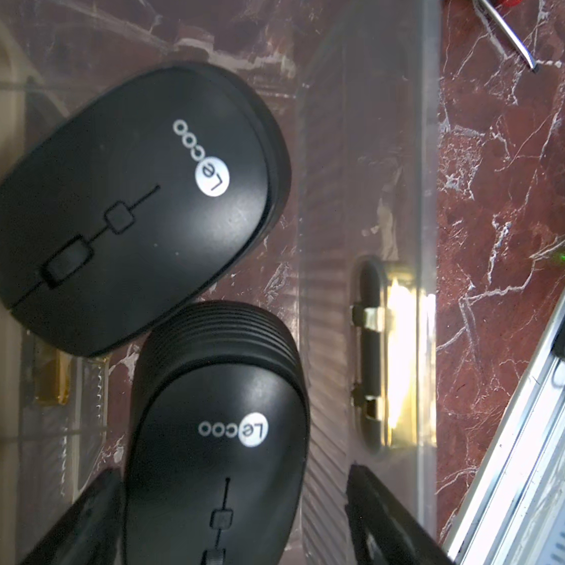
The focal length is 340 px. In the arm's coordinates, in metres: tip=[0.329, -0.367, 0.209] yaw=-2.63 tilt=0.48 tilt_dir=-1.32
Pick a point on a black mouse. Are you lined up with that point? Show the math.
Black mouse: at (129, 210)
Where the gripper would land: (234, 479)
Gap right in the picture ~ -0.028 m
Gap up in the picture ~ 0.071 m
Picture right, in the arm's axes = (cos(yaw), sin(yaw)) = (cos(-2.63), sin(-2.63)) = (-0.872, -0.490)
Picture up, in the arm's axes = (-sin(yaw), cos(yaw)) = (0.490, -0.872)
Move = gap right * picture right + gap up * picture up = -0.028 * (-0.872, -0.490) + 0.071 * (0.490, -0.872) = (0.059, -0.048) m
New position = tip + move = (0.329, -0.367) + (0.059, -0.048) = (0.388, -0.415) m
Distance to move = sqrt(0.059**2 + (-0.048)**2) = 0.076 m
Lined up (within 0.02 m)? 0.076 >= 0.02, so no
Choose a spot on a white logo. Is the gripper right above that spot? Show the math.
White logo: at (213, 178)
Where the gripper would land: (234, 479)
Gap right in the picture ~ -0.006 m
Gap up in the picture ~ 0.078 m
Picture right, in the arm's axes = (cos(yaw), sin(yaw)) = (cos(-2.63), sin(-2.63)) = (-0.872, -0.490)
Picture up, in the arm's axes = (-sin(yaw), cos(yaw)) = (0.490, -0.872)
Move = gap right * picture right + gap up * picture up = -0.006 * (-0.872, -0.490) + 0.078 * (0.490, -0.872) = (0.043, -0.065) m
New position = tip + move = (0.329, -0.367) + (0.043, -0.065) = (0.372, -0.432) m
Distance to move = sqrt(0.043**2 + (-0.065)**2) = 0.078 m
Lined up (within 0.02 m)? 0.078 >= 0.02, so no
